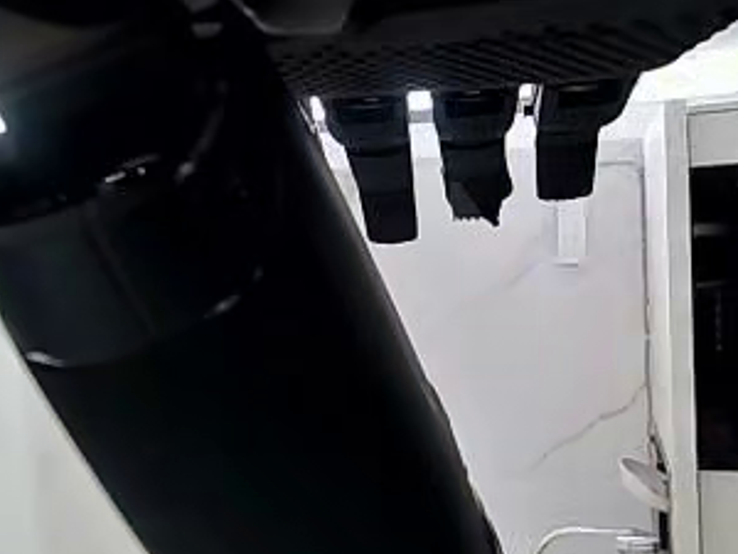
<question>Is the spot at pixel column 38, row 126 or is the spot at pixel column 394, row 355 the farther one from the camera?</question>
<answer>spot at pixel column 394, row 355</answer>
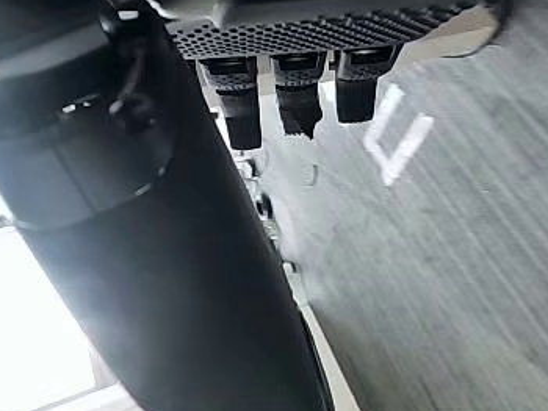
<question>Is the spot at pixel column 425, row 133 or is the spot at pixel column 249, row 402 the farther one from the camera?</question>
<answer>spot at pixel column 425, row 133</answer>
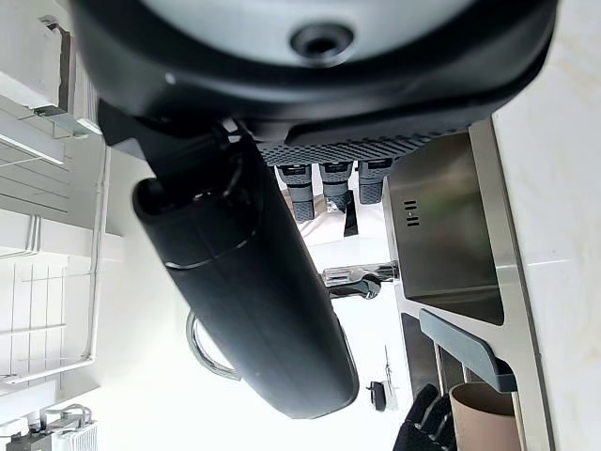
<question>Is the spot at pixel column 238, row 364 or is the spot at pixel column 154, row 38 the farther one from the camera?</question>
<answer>spot at pixel column 238, row 364</answer>
